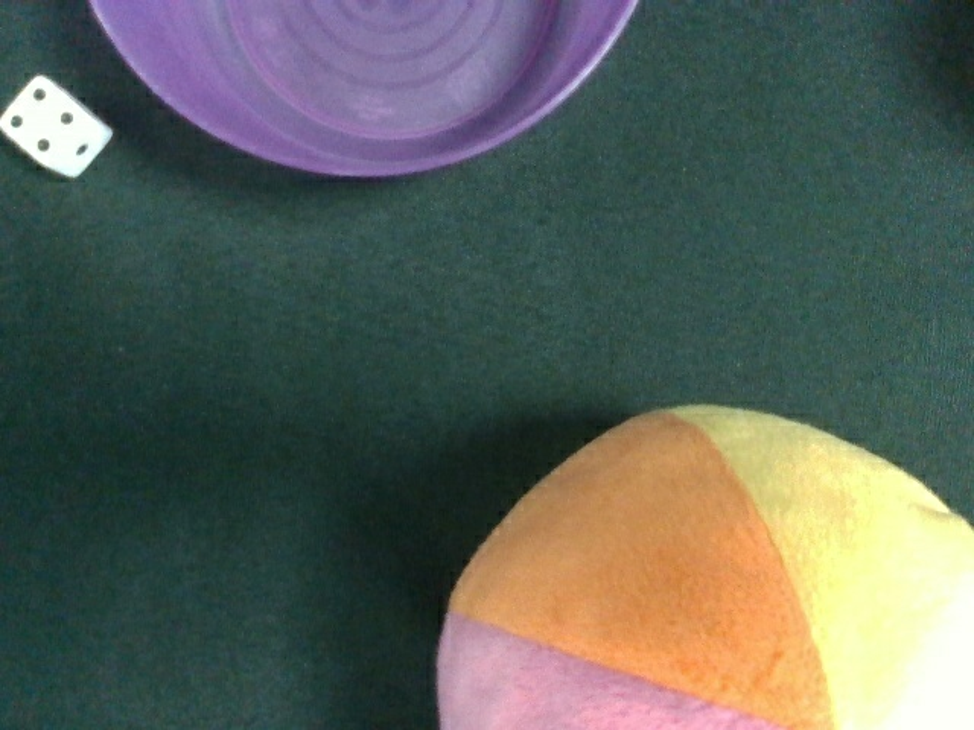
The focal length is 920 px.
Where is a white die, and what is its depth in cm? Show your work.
Pixel: (57, 126)
Opposite edges: (30, 157), (78, 101)
Size in the image = sqrt((78 - 30)^2 + (157 - 101)^2) = 74 px
True size ≈ 1.7 cm
Distance from the camera = focal length * true size / size in the image = 920 * 1.7 / 74 = 21.1 cm
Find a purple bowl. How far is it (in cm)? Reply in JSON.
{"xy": [367, 78], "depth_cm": 22.5}
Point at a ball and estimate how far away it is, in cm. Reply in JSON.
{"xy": [717, 593], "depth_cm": 13.8}
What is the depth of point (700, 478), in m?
0.153
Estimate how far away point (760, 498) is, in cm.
14.7
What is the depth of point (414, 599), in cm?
22.8
